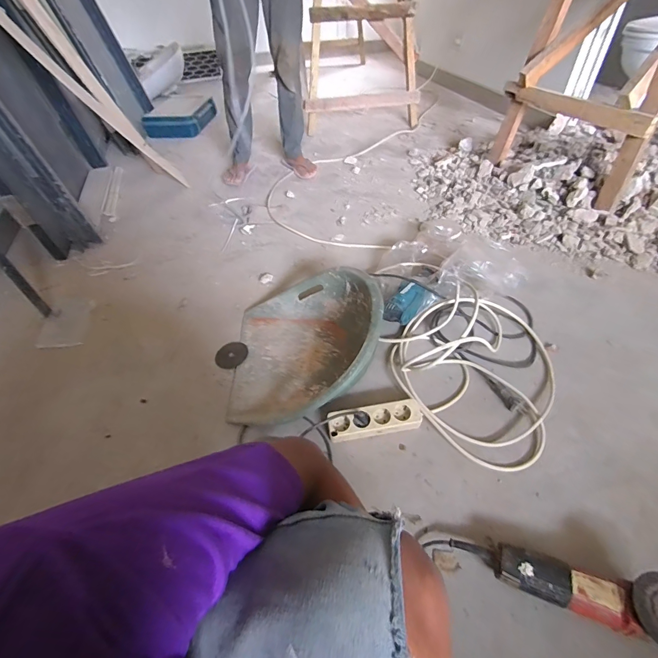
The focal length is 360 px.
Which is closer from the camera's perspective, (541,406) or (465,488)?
(465,488)

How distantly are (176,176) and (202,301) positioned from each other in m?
0.831

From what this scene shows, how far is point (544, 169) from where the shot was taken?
1360 millimetres

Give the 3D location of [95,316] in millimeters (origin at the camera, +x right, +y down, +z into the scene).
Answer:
(-706, -36, 1096)

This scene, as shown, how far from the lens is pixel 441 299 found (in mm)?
1022

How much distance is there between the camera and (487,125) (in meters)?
1.988

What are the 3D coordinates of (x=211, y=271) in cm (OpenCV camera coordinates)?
(-39.9, -19.6, 122.9)

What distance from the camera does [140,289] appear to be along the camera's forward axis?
1185 millimetres

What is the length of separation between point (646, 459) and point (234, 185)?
63.13 inches

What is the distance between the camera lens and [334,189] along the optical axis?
1592mm

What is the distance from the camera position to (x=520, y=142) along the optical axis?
5.546 ft

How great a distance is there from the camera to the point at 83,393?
91.4 cm

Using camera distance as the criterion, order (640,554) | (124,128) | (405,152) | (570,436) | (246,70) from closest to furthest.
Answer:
(640,554) → (570,436) → (246,70) → (124,128) → (405,152)

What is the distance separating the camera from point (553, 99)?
127.6cm

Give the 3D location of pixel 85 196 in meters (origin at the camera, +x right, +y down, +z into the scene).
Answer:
(-1.050, -0.570, 1.567)

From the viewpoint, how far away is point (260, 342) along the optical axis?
3.242 feet

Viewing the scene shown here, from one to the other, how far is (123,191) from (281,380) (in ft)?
4.364

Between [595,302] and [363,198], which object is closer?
[595,302]

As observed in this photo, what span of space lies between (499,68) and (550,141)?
0.810 m

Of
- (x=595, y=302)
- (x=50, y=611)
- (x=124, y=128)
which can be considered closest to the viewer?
(x=50, y=611)

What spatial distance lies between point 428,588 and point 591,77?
2.251 metres

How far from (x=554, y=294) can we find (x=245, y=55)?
1.199 m

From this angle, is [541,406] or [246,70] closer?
[541,406]
